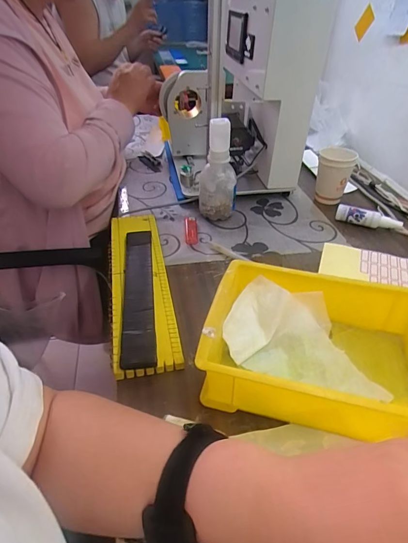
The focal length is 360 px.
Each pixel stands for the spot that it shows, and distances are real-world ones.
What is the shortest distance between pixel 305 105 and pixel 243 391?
20.37 inches

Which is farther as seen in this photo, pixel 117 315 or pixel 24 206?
pixel 24 206

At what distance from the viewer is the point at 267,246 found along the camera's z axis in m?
0.613

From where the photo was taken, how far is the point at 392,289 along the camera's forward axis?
424mm

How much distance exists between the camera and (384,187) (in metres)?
0.787

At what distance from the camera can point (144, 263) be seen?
0.543 metres

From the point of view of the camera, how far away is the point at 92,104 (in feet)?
2.179

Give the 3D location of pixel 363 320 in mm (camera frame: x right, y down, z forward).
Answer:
(205, 63, 460)

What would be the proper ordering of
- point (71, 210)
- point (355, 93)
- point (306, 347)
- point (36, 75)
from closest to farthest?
1. point (306, 347)
2. point (36, 75)
3. point (71, 210)
4. point (355, 93)

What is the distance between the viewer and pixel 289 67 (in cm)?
58.9

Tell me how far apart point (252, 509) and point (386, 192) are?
73.9 centimetres

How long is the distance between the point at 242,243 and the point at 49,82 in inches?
15.85

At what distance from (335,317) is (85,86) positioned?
657 millimetres

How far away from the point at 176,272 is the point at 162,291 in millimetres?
66

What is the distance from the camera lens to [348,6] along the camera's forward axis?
35.61 inches

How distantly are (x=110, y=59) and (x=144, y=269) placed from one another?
3.981 ft

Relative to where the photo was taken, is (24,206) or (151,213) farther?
(151,213)

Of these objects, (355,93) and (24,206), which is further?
(355,93)

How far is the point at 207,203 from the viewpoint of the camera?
2.133 ft

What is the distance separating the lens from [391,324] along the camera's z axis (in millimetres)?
449

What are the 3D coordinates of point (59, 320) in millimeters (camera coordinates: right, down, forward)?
(-311, 106, 769)

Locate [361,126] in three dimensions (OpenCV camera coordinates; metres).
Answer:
(0.397, -0.365, 0.899)

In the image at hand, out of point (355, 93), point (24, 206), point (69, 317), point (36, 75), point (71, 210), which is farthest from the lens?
point (355, 93)
